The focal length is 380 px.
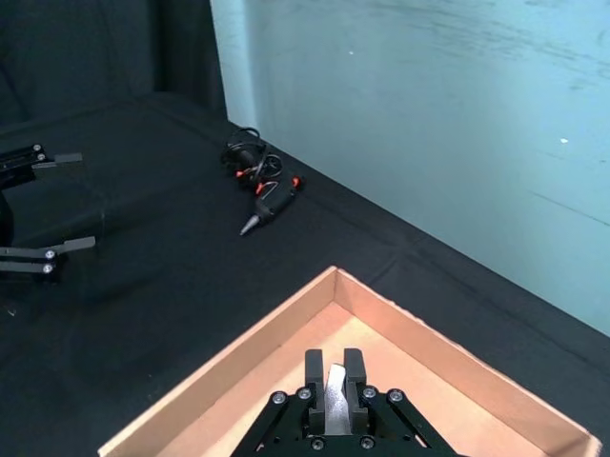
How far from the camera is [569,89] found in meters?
0.48

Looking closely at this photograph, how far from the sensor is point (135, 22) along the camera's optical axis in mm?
688

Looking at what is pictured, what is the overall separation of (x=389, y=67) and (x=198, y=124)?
350 millimetres

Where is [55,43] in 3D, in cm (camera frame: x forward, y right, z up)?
(64.5, -43.1, 32.3)

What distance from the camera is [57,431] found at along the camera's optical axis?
0.25 m

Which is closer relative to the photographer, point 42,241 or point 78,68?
point 42,241

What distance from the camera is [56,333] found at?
0.994 feet

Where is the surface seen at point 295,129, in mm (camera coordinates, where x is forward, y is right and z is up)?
(943, -21, 250)

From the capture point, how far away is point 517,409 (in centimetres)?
24.7

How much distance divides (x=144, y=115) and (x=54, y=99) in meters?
0.21

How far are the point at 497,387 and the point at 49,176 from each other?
14.04 inches

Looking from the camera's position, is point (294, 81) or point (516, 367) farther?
point (294, 81)

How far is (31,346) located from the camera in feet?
0.96

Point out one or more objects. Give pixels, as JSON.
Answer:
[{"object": "silver angle iron", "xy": [333, 389]}]

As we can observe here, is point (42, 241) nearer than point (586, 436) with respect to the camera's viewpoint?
No

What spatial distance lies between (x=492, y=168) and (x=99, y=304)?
0.58m

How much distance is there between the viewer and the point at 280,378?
278mm

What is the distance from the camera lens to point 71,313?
0.32 metres
